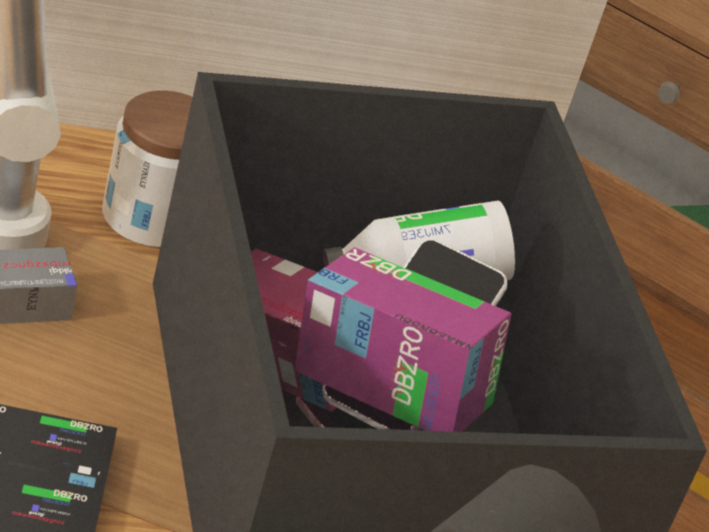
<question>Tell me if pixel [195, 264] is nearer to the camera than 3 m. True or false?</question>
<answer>true</answer>
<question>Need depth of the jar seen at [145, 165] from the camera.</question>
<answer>1.65 m</answer>
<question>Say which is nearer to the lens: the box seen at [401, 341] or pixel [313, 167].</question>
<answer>the box seen at [401, 341]</answer>
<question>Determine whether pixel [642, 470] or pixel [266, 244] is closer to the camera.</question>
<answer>pixel [642, 470]</answer>
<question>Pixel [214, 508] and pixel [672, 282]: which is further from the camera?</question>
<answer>pixel [672, 282]</answer>
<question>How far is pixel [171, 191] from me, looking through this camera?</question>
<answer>1.66 m</answer>
